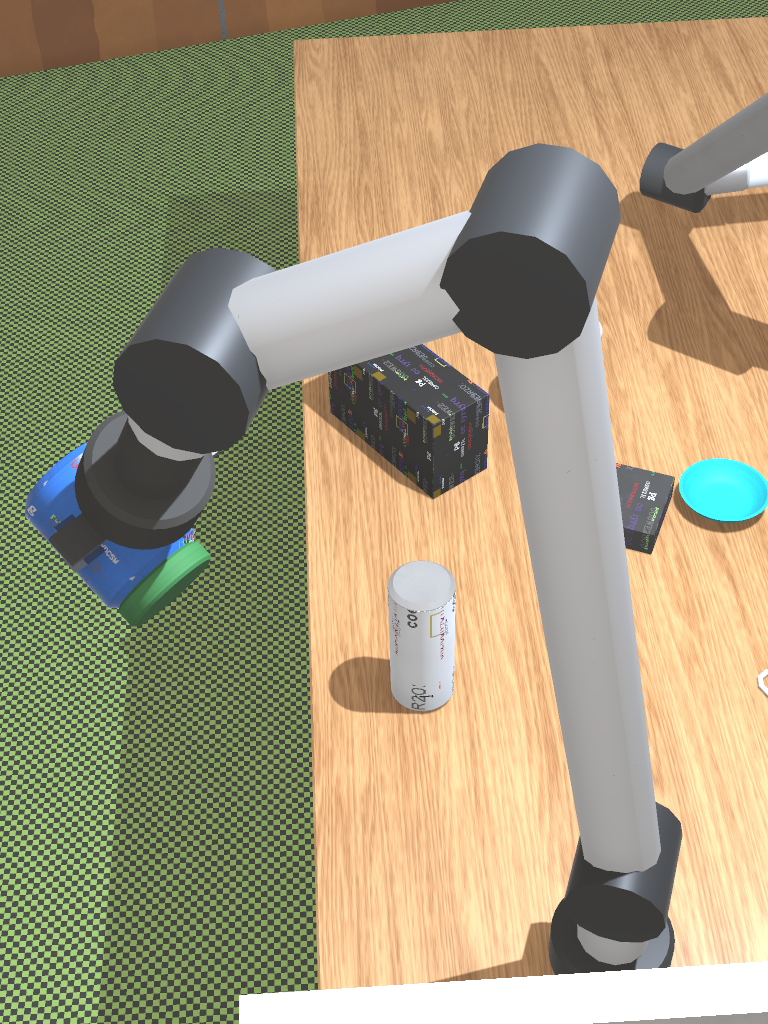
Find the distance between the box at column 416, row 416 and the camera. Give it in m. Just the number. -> 1.34
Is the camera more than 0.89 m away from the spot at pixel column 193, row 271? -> no
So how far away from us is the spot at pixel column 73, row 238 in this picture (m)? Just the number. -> 2.99
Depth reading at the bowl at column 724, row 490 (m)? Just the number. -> 1.39
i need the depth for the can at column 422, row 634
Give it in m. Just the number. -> 1.14
